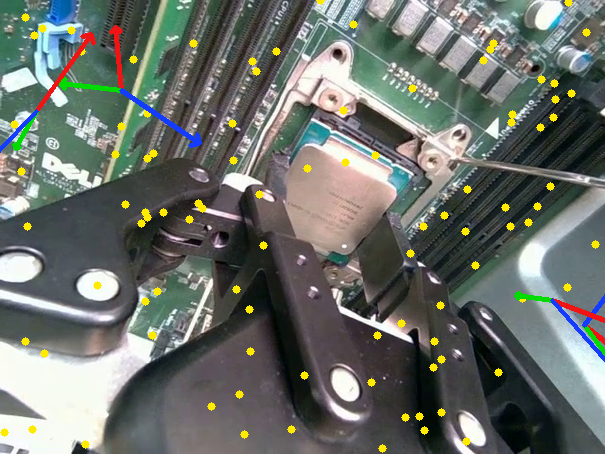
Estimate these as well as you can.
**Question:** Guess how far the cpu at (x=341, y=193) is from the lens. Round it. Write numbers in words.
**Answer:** Fifteen centimetres

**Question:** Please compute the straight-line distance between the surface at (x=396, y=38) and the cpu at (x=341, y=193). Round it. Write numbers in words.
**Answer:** Six centimetres

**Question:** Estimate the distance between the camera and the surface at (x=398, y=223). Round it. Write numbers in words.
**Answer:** Fourteen centimetres

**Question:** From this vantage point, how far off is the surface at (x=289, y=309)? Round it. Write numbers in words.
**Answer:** Seven centimetres

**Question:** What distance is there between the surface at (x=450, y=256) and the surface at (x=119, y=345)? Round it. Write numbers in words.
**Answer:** Fifteen centimetres

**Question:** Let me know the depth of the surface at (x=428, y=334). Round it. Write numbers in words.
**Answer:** Nine centimetres

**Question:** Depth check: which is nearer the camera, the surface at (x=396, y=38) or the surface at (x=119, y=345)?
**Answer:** The surface at (x=119, y=345)

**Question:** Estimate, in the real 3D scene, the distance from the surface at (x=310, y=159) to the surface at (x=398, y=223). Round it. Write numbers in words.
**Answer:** Four centimetres

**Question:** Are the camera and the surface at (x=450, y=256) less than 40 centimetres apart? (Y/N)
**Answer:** Y

